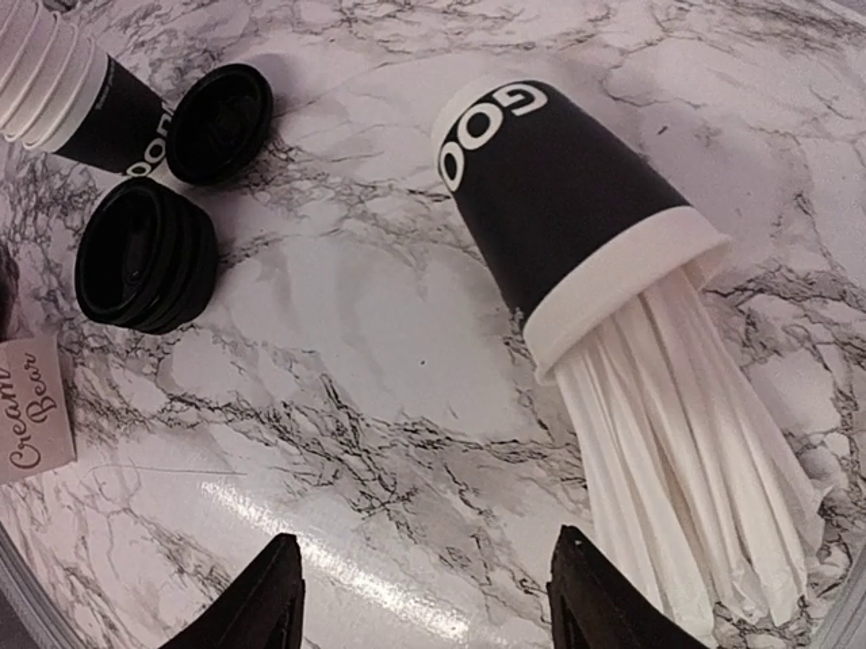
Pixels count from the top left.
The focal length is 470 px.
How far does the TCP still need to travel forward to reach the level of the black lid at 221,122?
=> 26.5 cm.
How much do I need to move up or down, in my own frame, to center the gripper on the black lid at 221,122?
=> 8.8 cm up.
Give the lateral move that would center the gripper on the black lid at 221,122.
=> 14.4 cm left.
